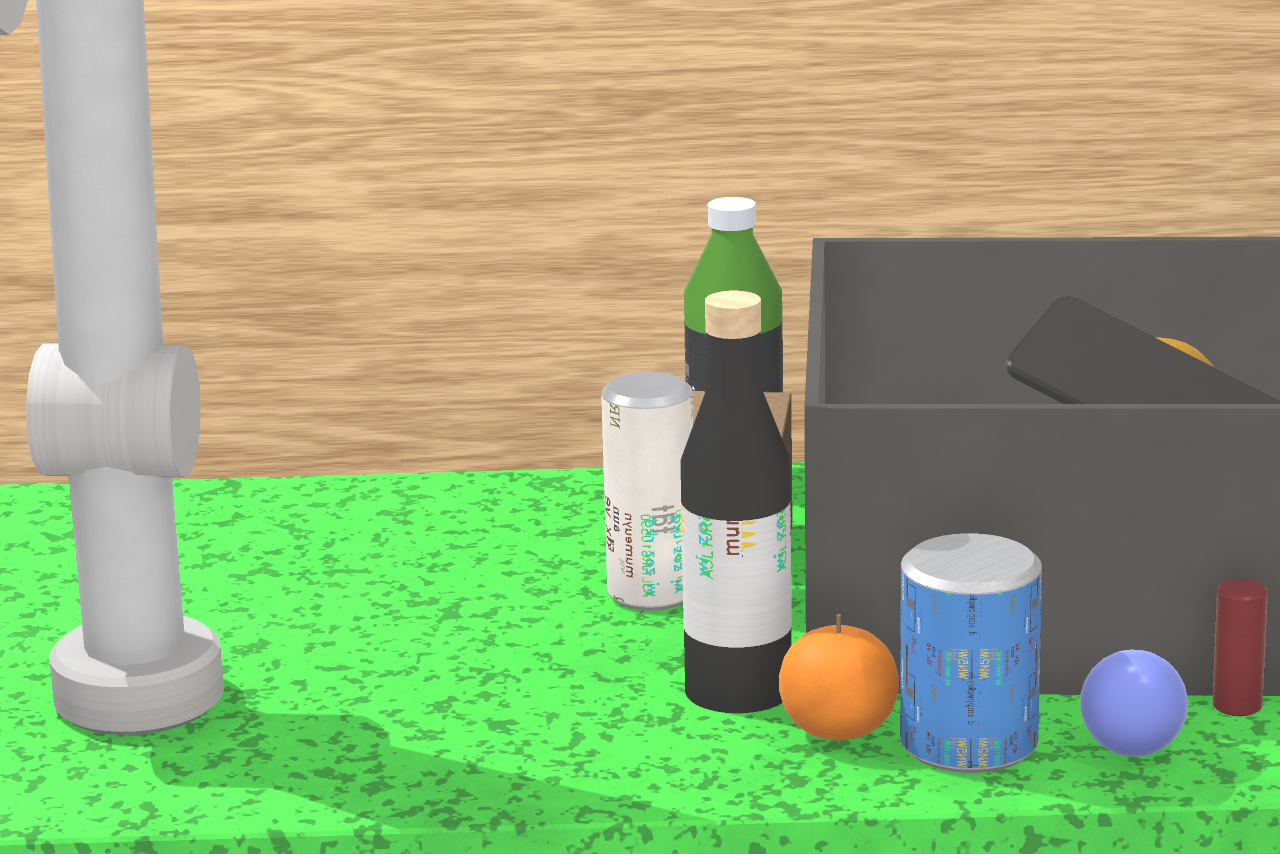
> The ball at (1134, 703) and the cylinder at (1239, 647): distance?
[A] 0.2 feet
[B] 0.3 feet
[B] 0.3 feet
> The can at (644, 487) and the bottle at (735, 523): distance?
[A] 1.8 feet
[B] 0.5 feet
[C] 0.9 feet
[B] 0.5 feet
> The spot at (757, 276) and the spot at (980, 541): distance?
[A] 1.2 feet
[B] 2.6 feet
[C] 5.6 feet
[A] 1.2 feet
> The spot at (872, 559) and the spot at (931, 693): distance?
[A] 0.7 feet
[B] 1.4 feet
[C] 0.3 feet
[C] 0.3 feet
